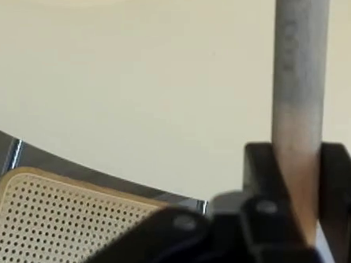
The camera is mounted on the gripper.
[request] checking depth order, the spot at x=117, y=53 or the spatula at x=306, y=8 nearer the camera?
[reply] spatula at x=306, y=8
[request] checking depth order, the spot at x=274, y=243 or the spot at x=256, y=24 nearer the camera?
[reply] spot at x=274, y=243
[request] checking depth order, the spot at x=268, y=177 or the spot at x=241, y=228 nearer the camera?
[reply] spot at x=241, y=228
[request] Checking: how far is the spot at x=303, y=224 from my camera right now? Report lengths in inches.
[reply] 6.3
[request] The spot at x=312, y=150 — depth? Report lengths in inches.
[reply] 6.1
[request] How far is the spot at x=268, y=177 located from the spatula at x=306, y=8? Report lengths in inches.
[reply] 1.7
